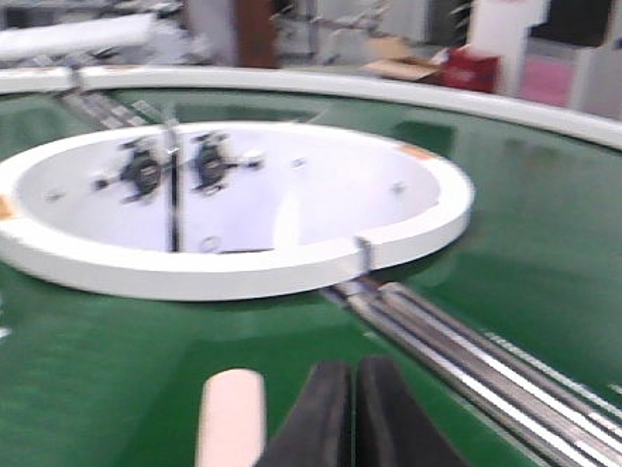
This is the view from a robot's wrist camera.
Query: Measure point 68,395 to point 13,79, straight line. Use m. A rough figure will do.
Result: Roughly 1.12 m
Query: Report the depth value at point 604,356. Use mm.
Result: Roughly 635 mm
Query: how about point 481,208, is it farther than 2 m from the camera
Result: No
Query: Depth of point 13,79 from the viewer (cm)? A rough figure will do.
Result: Roughly 148 cm
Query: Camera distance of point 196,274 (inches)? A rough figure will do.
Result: Roughly 27 in
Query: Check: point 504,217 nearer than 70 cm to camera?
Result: No
